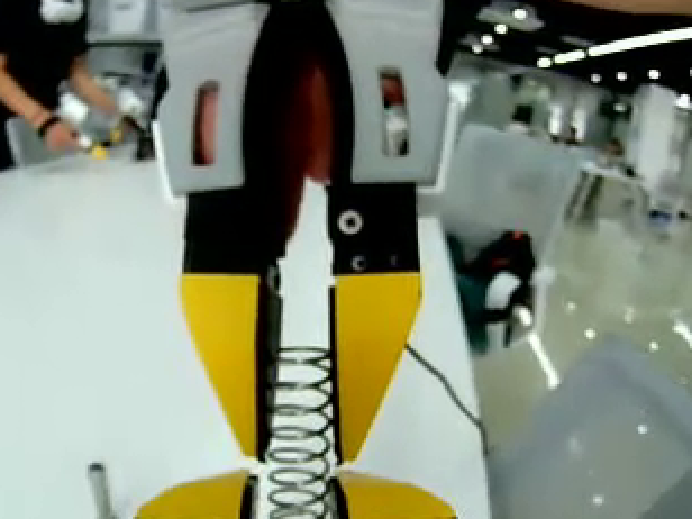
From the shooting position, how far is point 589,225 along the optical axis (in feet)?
16.655

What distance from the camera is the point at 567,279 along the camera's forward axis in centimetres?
353.5

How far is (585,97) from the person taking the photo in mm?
5111

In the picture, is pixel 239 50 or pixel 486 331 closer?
pixel 239 50

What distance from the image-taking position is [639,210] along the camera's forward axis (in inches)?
197.79

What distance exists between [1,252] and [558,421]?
2.501 ft

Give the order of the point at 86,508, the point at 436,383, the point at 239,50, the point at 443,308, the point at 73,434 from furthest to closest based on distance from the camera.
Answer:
1. the point at 443,308
2. the point at 436,383
3. the point at 73,434
4. the point at 86,508
5. the point at 239,50

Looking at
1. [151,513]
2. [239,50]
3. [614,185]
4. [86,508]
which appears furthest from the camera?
[614,185]

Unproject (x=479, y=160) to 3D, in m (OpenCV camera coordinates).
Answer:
(0.413, -0.298, 1.401)

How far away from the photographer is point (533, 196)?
1.227m

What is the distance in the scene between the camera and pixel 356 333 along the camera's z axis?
0.353 ft

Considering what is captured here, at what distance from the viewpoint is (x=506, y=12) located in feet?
16.114

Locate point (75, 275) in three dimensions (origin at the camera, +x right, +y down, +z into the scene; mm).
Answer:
(-374, 23, 587)

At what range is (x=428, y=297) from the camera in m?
0.717

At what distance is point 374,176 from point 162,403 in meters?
0.359

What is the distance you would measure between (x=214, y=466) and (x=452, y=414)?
23.7cm

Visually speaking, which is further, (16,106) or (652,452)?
(16,106)

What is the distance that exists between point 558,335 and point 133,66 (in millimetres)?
2977

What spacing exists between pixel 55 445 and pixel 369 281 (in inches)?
13.31

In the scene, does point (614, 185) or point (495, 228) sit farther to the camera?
point (614, 185)

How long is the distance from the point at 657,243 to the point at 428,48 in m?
5.988

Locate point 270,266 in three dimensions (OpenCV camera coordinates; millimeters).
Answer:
(-19, 2, 117)

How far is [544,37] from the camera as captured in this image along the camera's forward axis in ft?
16.189
